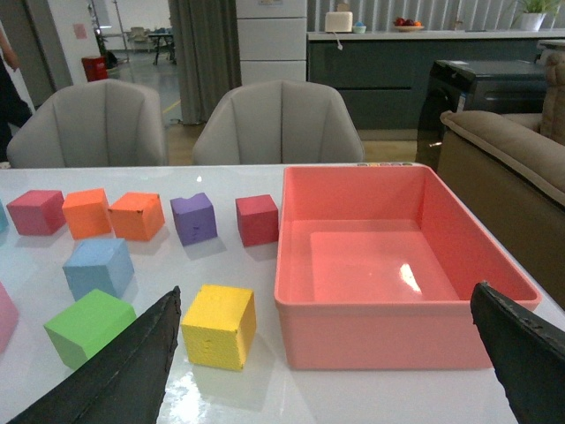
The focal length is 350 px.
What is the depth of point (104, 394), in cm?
6.5
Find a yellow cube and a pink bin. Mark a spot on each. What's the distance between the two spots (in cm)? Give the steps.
Yellow cube: at (217, 326), depth ≈ 35.2 cm
Pink bin: at (387, 265), depth ≈ 52.5 cm
Gap in the image plane ≈ 22.6 cm
Depth gap = 52.5 - 35.2 = 17.3 cm
Straight-line distance = sqrt(gap in the image plane^2 + depth gap^2) = sqrt(22.6^2 + 17.3^2) = 28.5 cm
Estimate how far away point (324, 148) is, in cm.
103.6
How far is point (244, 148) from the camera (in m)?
1.05
